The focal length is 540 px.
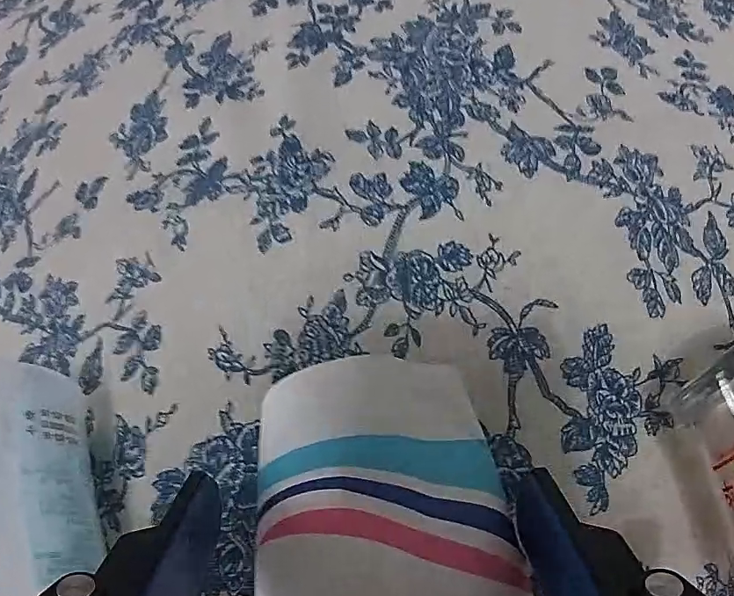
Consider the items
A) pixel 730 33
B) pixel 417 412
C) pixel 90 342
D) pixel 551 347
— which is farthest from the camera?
pixel 730 33

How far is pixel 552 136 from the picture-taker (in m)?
0.197

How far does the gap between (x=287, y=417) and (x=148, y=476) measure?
0.080 m

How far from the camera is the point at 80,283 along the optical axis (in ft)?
0.638

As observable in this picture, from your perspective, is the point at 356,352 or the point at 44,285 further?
the point at 44,285

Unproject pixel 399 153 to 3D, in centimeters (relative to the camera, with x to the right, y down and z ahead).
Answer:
(1.2, -5.5, 20.1)

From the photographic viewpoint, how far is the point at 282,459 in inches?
4.07

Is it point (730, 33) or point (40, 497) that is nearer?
point (40, 497)

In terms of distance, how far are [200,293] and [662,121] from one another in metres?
0.199

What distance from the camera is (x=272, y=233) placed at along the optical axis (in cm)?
19.2

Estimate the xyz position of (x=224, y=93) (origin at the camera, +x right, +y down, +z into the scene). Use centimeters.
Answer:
(-6.5, -9.5, 23.1)

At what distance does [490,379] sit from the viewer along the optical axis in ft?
0.522

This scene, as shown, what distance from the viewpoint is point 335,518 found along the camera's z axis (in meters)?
0.092

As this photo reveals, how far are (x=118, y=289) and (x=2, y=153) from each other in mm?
144

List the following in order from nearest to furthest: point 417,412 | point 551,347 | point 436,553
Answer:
point 436,553, point 417,412, point 551,347

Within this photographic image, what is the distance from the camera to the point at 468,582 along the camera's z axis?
0.286 ft

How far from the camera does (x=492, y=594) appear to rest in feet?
0.287

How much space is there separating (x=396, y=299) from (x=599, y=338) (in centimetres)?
6.7

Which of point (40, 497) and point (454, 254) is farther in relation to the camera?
point (454, 254)

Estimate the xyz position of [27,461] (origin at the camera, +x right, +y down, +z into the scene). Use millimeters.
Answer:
(-94, 43, 123)

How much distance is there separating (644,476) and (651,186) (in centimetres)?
10.8

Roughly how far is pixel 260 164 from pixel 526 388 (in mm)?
130

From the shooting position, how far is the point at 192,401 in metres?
0.167
